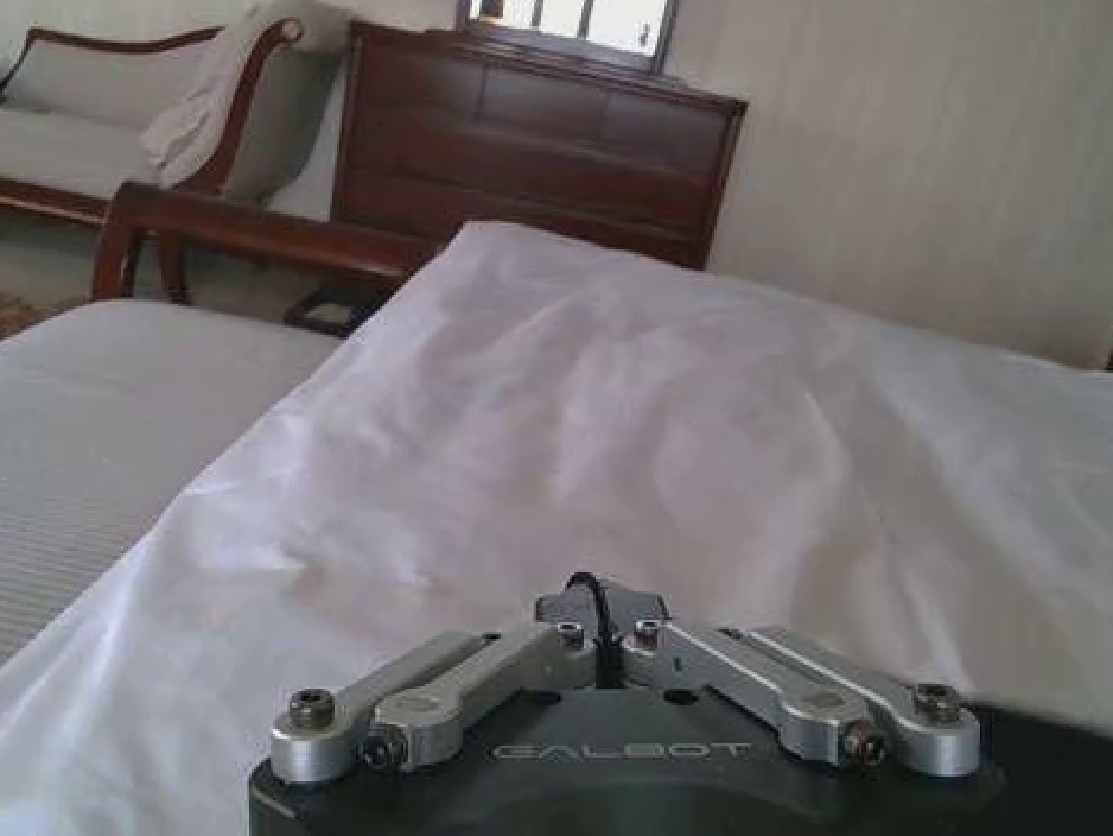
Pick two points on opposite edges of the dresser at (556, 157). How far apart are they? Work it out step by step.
Real size ≈ 112.6 cm
Edges: (346, 118), (721, 189)
Size in the image = sqrt((721 - 346)^2 + (189 - 118)^2) = 382 px
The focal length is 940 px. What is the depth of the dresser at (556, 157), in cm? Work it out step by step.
Depth = focal length * real size / size in the image = 940 * 112.6 / 382 = 277.1 cm
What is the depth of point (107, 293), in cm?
134.1
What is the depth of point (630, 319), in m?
1.006
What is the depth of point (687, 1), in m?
3.040
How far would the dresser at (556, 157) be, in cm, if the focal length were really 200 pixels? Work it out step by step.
Depth = focal length * real size / size in the image = 200 * 112.6 / 382 = 59.0 cm
